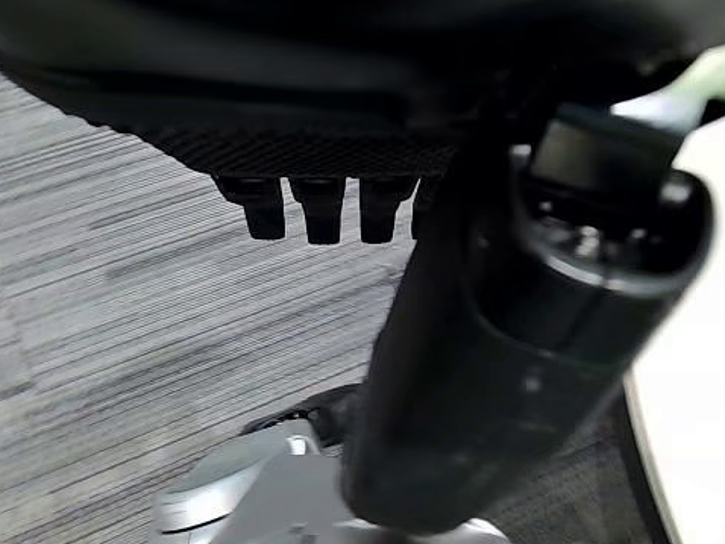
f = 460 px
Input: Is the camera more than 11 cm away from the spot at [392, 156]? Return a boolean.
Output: False
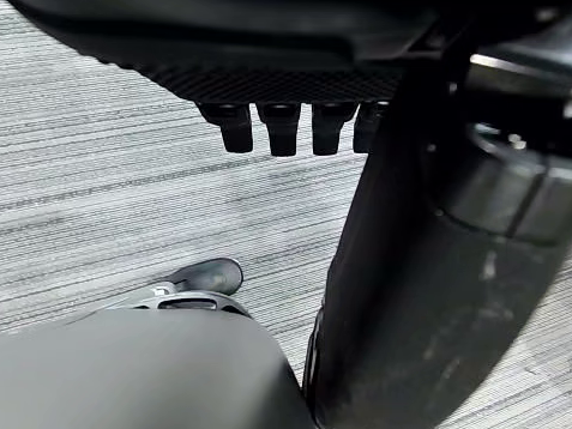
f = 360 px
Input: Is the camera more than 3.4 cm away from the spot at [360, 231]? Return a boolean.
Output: True
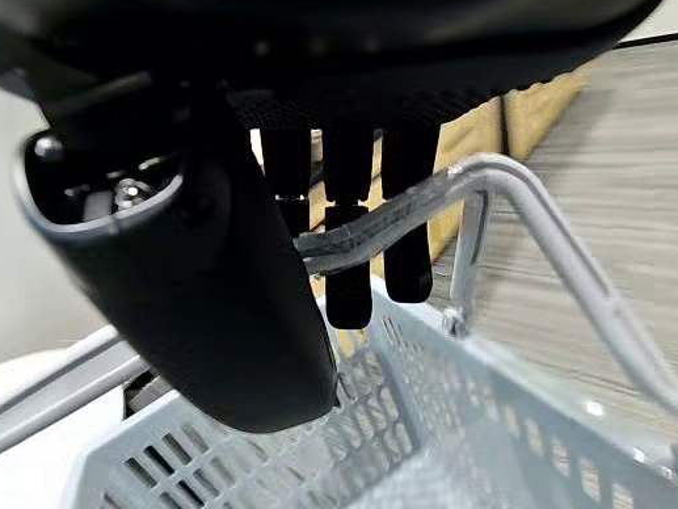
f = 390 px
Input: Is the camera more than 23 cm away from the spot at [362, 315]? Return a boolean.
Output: False
